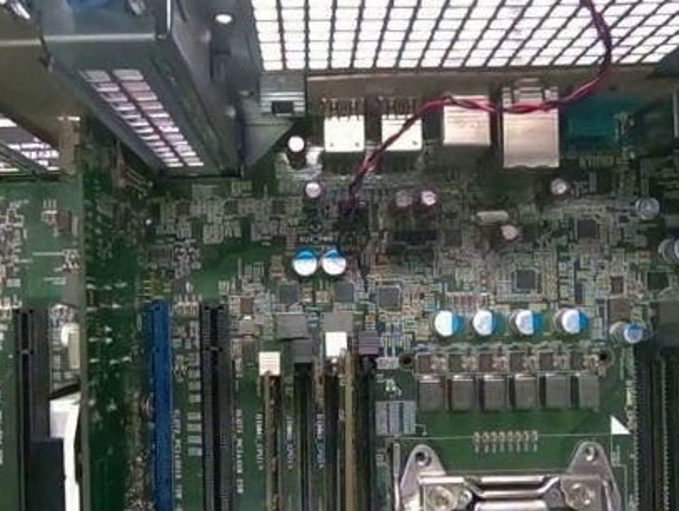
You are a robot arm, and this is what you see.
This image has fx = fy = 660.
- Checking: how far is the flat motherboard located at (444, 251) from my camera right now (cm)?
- The flat motherboard located at (444, 251) sits about 22.5cm away.
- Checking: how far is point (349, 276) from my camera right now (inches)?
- I'd say 8.8in.
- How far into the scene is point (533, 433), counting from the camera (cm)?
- That's 22.0cm.
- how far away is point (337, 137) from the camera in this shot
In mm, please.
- Approximately 212mm.
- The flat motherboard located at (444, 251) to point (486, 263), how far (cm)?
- Roughly 1.5cm in a straight line.
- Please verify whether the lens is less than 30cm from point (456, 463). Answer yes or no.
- Yes.
